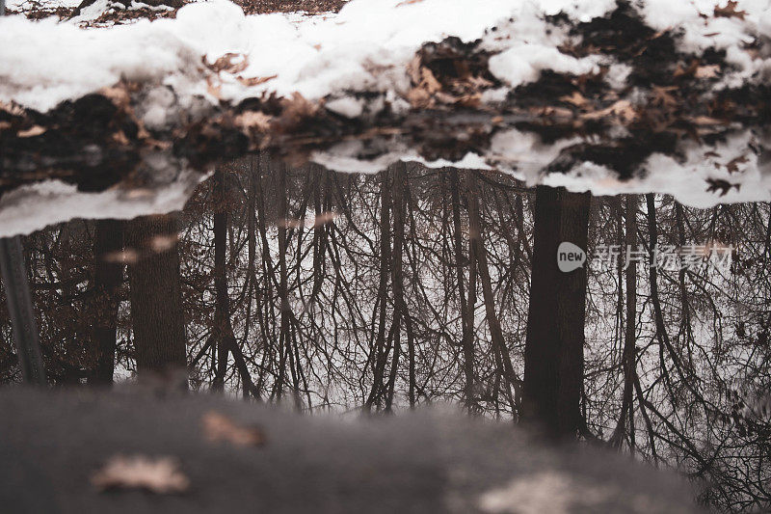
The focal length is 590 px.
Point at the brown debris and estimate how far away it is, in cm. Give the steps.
Position in the image: (142, 474)
Opposite edges: (94, 473), (189, 479)
Apparent size = √((189 − 94)² + (479 − 473)²) = 95 px
Real size ≈ 10.0 cm
Distance = focal length × real size ÷ apparent size = 590 × 10.0 ÷ 95 = 62.1 cm
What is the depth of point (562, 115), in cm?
71.0
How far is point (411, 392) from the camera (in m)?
0.819
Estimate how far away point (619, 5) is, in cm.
74.5
